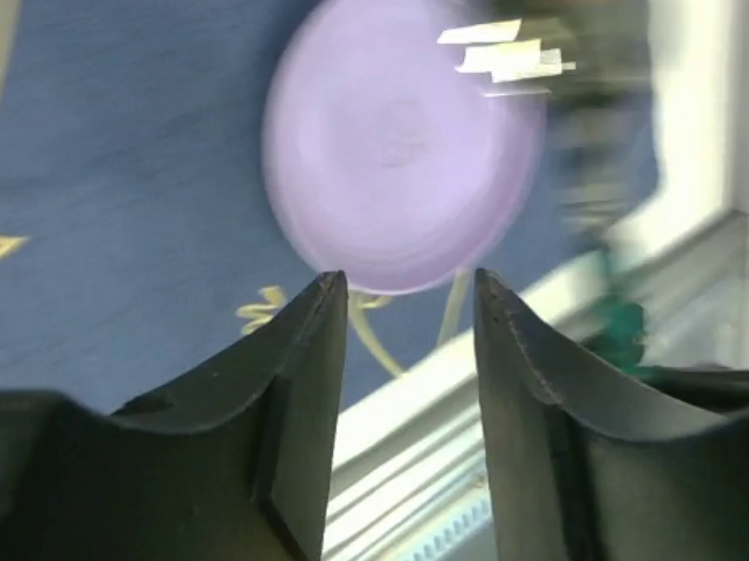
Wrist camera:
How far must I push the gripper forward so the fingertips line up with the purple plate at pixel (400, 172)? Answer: 19.4 cm
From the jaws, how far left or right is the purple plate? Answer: 0.5 cm left
